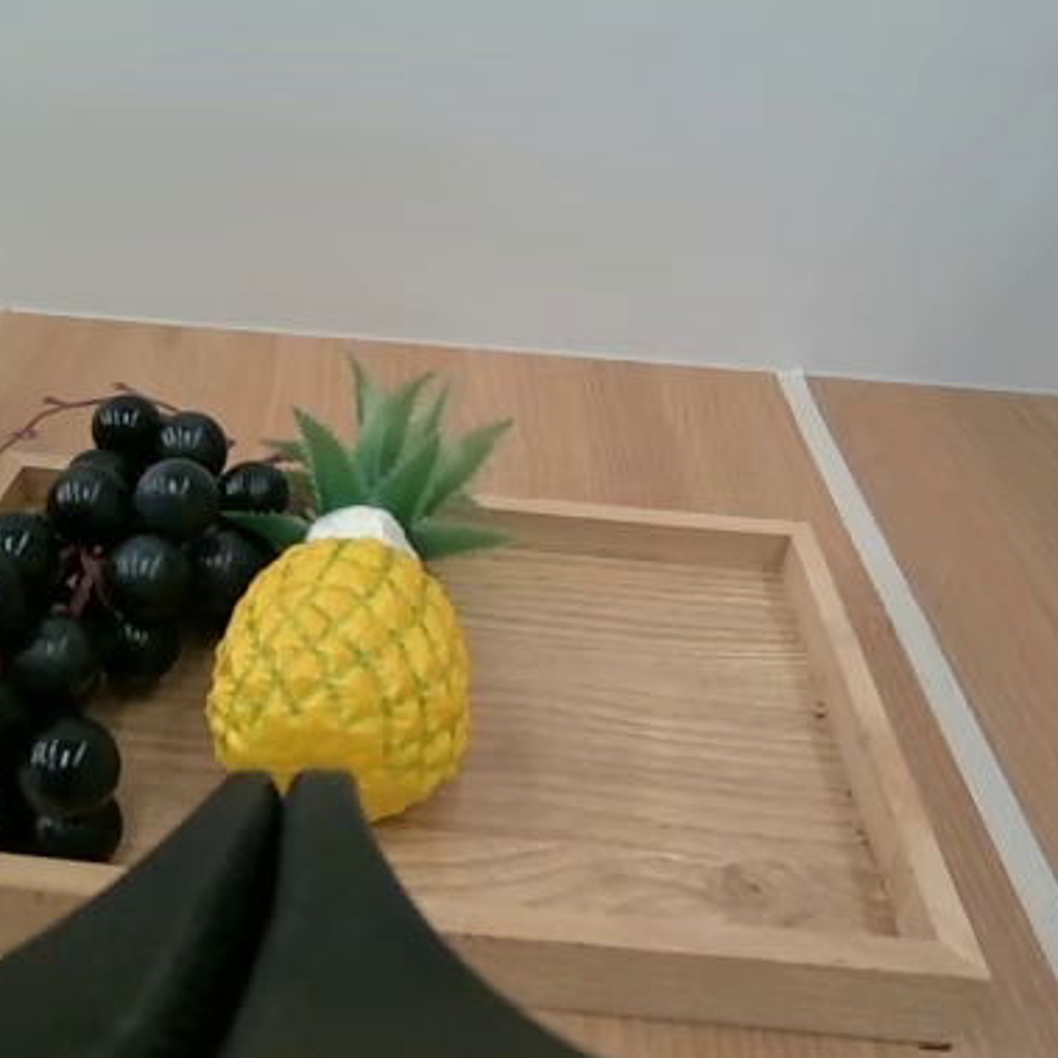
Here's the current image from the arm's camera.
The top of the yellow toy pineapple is 6.8 cm above the work surface.
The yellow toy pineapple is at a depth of 22.7 cm.
